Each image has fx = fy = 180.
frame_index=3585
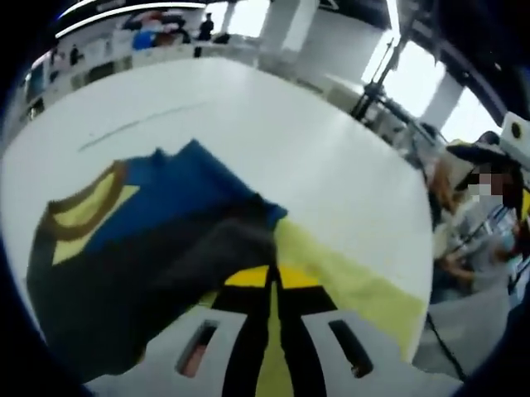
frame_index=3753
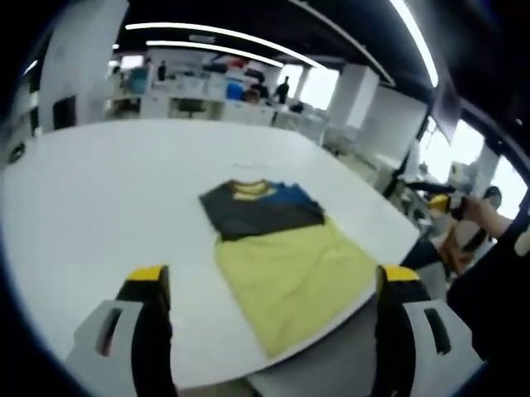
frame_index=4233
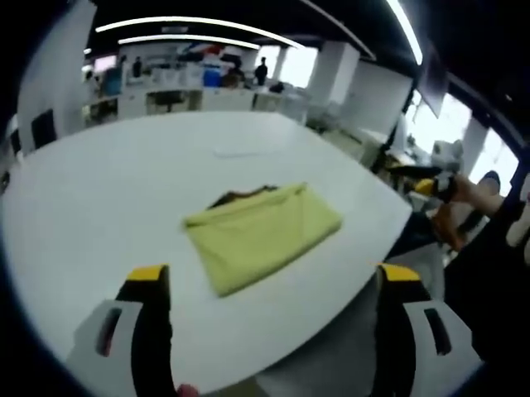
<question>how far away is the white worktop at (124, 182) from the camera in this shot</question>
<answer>37.1 cm</answer>
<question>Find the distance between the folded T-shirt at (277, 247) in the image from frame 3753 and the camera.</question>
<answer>37.1 cm</answer>
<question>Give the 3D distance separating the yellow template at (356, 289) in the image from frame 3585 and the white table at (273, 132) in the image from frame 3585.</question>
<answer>27.6 cm</answer>
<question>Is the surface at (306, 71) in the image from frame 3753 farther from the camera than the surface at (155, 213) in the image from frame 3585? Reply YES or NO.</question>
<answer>YES</answer>
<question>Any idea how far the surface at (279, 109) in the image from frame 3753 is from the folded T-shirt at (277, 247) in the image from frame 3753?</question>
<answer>278.5 cm</answer>
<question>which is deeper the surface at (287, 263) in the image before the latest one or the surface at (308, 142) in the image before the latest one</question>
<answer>The surface at (308, 142) in the image before the latest one</answer>
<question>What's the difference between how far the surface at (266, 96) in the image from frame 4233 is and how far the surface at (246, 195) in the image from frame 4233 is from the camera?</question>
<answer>229.5 cm</answer>
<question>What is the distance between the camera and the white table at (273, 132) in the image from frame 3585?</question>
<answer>30.4 cm</answer>
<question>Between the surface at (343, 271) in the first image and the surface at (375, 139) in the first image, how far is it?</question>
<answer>49.4 cm</answer>
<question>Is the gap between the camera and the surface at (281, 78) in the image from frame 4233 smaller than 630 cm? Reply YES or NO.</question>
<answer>YES</answer>
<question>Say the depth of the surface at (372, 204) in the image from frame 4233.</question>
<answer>59.8 cm</answer>
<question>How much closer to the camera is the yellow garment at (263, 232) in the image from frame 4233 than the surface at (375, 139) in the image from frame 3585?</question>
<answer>10.9 cm</answer>
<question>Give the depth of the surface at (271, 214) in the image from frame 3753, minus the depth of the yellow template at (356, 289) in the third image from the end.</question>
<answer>30.5 cm</answer>
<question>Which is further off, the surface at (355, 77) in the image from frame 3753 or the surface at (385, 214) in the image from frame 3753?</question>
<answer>The surface at (355, 77) in the image from frame 3753</answer>
